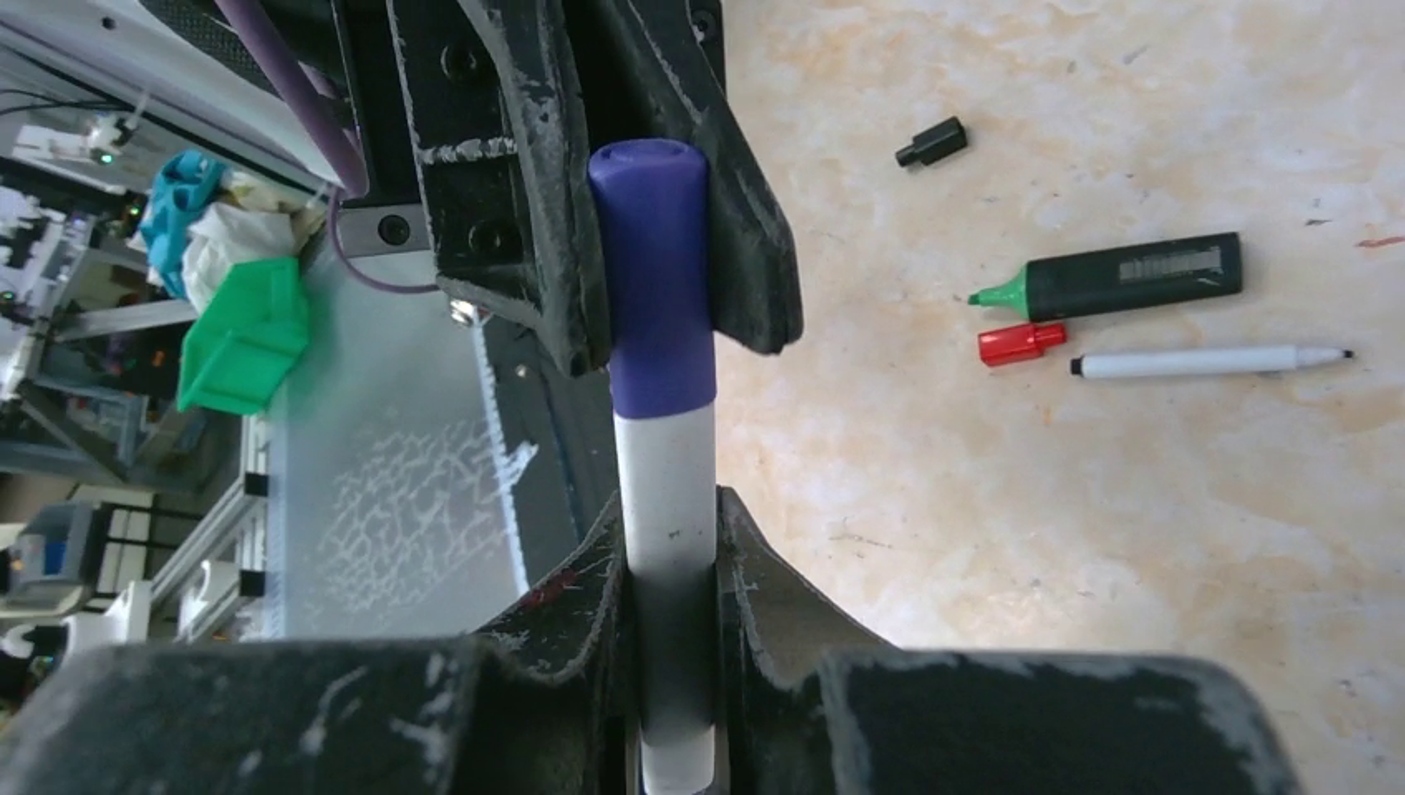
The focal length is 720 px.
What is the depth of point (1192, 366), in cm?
26.0
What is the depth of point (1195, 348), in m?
0.267
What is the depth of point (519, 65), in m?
0.079
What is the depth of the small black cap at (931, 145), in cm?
33.1
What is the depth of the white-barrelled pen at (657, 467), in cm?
9.8
